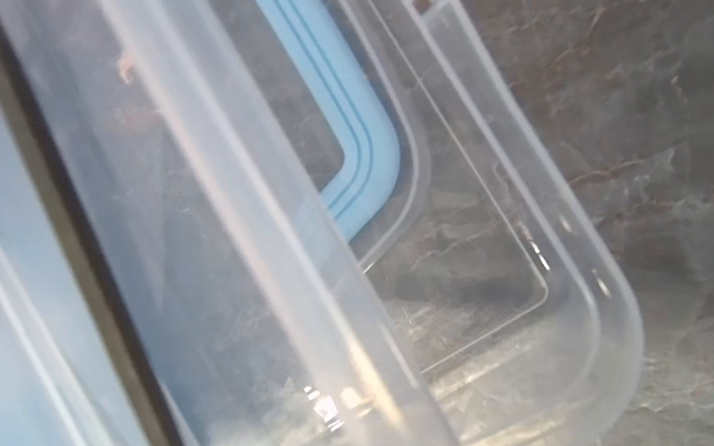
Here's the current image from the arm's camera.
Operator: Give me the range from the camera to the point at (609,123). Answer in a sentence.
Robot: The camera is separated from the point at (609,123) by 14.8 cm.
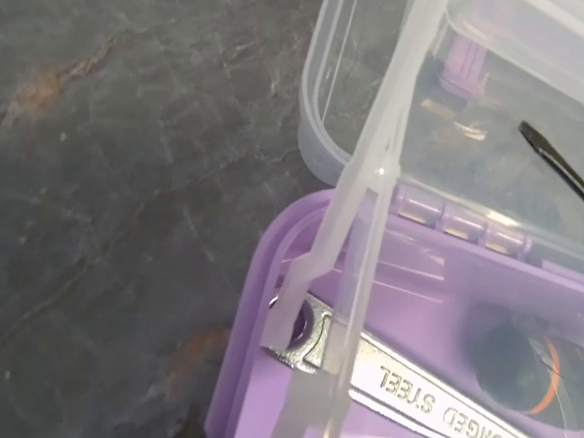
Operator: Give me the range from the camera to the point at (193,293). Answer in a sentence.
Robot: The camera is separated from the point at (193,293) by 18.1 cm.
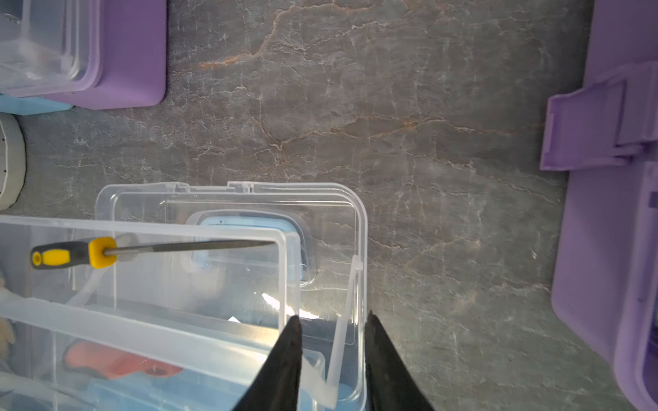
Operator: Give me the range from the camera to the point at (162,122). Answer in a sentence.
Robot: The camera is separated from the point at (162,122) by 26.7 cm.
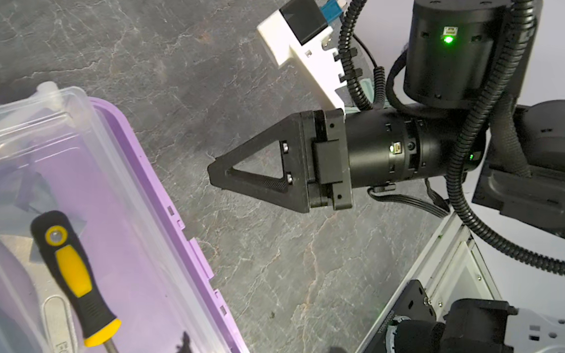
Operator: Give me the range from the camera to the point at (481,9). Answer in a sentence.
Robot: The camera is separated from the point at (481,9) by 18.3 cm.
